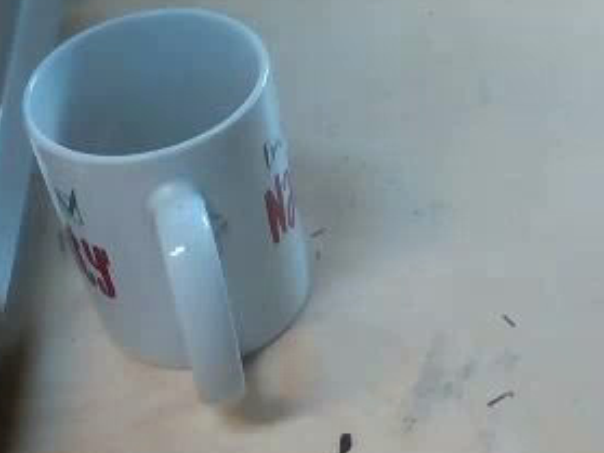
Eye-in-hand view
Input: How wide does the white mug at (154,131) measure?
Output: 0.074 m
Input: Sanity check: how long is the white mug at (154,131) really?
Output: 0.137 m
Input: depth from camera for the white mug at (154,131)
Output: 0.472 m
